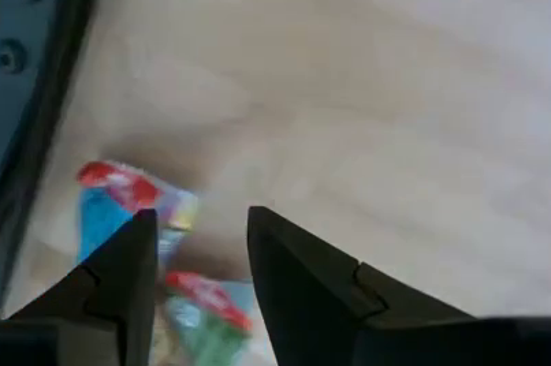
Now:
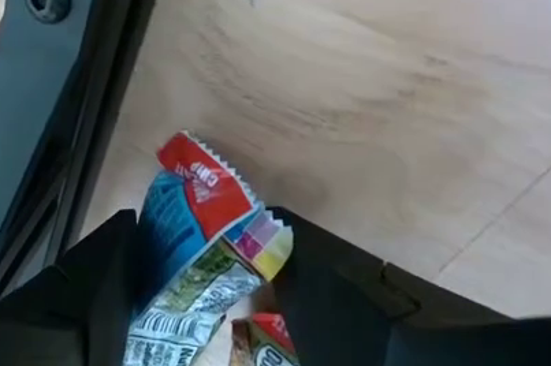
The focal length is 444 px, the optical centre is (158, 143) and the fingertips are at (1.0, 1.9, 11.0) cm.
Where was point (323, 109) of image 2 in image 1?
[199, 124]
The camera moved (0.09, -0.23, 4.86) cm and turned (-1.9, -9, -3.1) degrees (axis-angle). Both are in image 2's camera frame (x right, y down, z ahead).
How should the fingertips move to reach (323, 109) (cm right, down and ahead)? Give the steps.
Same point in image 1: (199, 124)
Lens distortion: small
With the camera's turn undone = (199, 124) rotated by (1.9, 9, 3.1) degrees = (273, 113)
Shift in x = 273 − 323 = -50 px
Pixels from centre = 273 − 158 = 115 px
Depth = (focal length × move right − pixels from centre × move ahead) ÷ shift = (444 × 0.09 − 115 × 4.86) ÷ (-50) = (39.96 − 558.9) ÷ (-50) = -518.94 ÷ (-50) = 10.4 cm
Right of the camera = (x − centre x) × depth ÷ focal length = (323 − 158) × 10.4 ÷ 444 = 3.9 cm
Down from the camera = (y − centre y) × depth ÷ focal length = (109 − 143) × 10.4 ÷ 444 = -0.8 cm
Offset = (right, down, depth) − fingertips = (3.9, -0.8, 10.4) − (1.0, 1.9, 11.0) = (2.9, -2.7, -0.6) cm
Between the fingers? no
